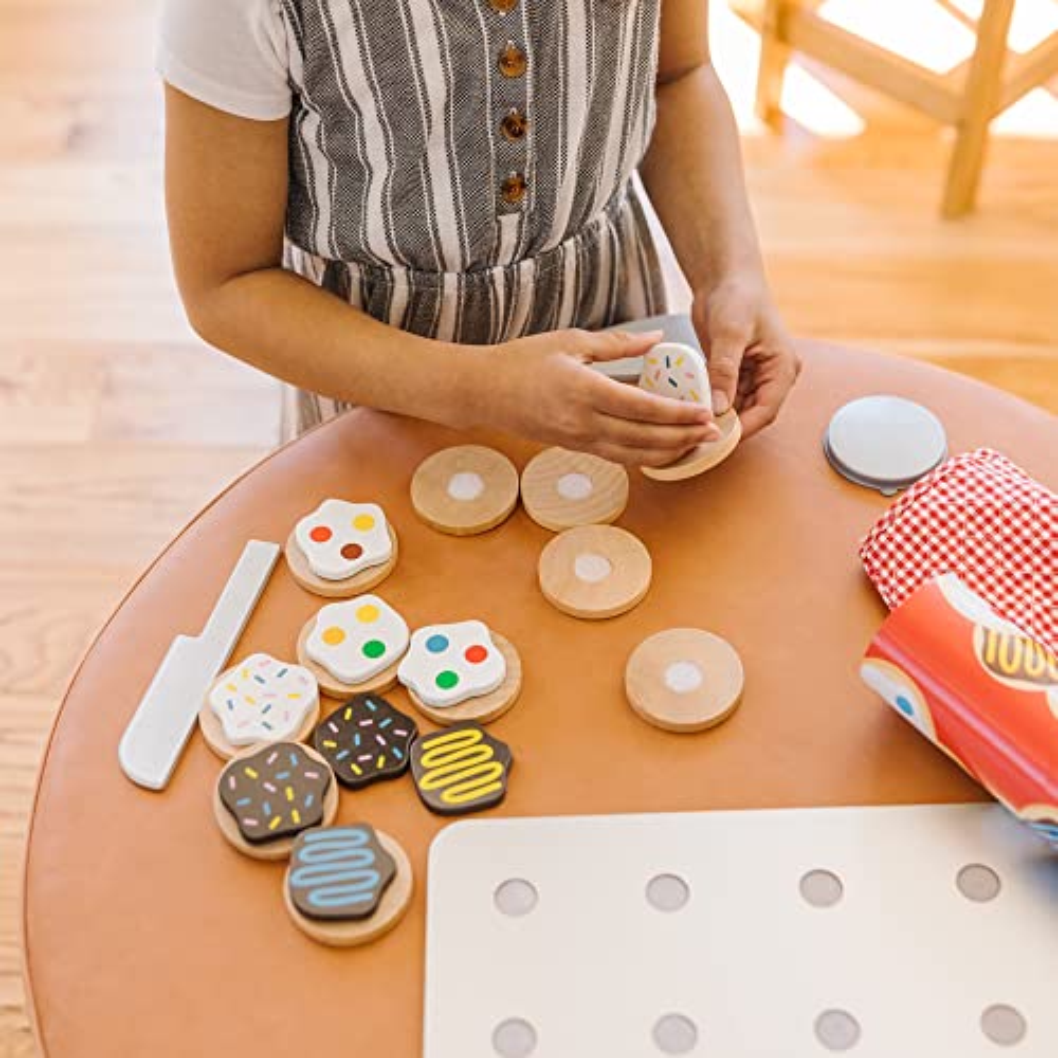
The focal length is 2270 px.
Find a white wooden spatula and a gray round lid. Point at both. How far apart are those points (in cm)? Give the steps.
White wooden spatula: pixel (191, 673), depth ≈ 107.8 cm
Gray round lid: pixel (885, 443), depth ≈ 116.4 cm
Gap across the image ≈ 36.2 cm
Depth gap = 116.4 - 107.8 = 8.6 cm
Total distance = √(gap across the image² + depth gap²) = √(36.2² + 8.6²) = 37.2 cm
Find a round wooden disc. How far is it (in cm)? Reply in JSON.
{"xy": [362, 925], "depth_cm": 99.0}
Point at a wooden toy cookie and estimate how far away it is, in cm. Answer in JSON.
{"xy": [348, 885], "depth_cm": 99.1}
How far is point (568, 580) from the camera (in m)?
1.10
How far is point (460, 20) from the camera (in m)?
1.10
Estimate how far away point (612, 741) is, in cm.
104.9
